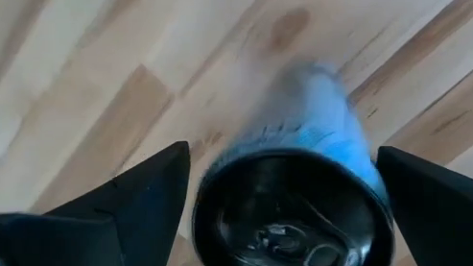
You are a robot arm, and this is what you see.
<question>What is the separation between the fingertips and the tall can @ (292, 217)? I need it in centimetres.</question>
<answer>approximately 2.3cm</answer>
